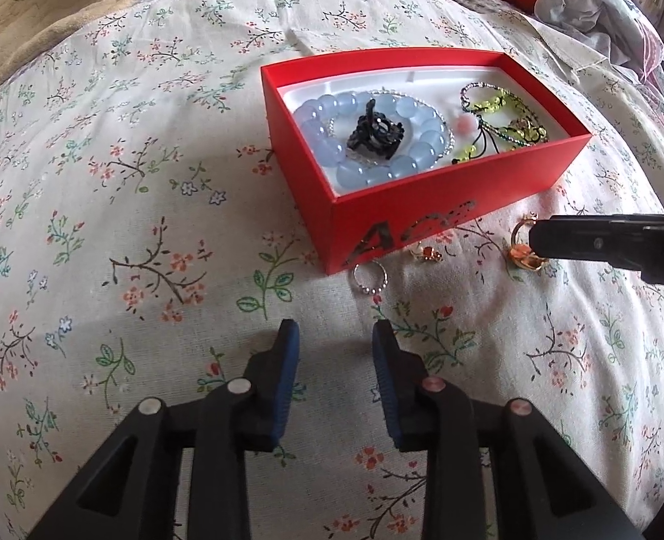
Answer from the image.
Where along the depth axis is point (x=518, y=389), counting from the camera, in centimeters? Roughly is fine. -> 11 cm.
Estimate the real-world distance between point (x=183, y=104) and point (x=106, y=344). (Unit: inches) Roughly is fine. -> 7 in.
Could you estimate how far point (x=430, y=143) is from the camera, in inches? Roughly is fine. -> 5 in.
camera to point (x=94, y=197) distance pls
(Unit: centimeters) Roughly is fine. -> 14 cm.
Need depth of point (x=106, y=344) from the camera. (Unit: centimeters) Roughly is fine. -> 11 cm.
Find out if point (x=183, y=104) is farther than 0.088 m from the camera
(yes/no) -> Yes.
